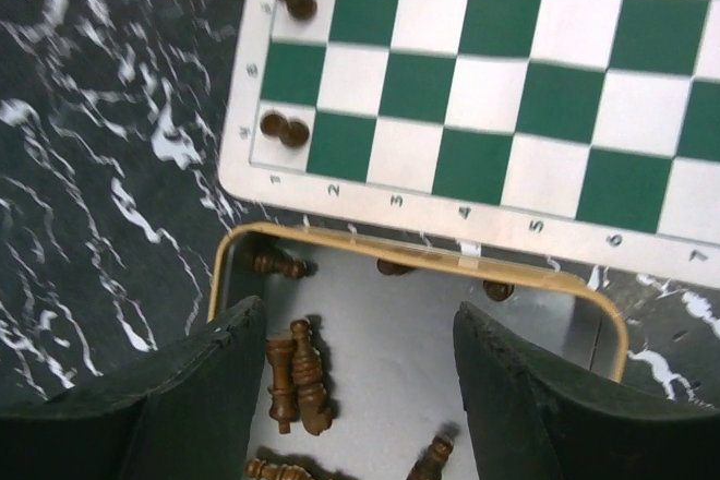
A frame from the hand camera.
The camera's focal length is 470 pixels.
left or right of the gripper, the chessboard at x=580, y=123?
right
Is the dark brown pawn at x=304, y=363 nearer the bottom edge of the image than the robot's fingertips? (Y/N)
Y
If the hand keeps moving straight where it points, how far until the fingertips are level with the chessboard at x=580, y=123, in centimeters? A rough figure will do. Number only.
11
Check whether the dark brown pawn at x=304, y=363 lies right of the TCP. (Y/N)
N
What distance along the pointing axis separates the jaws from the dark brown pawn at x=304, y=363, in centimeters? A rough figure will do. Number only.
3
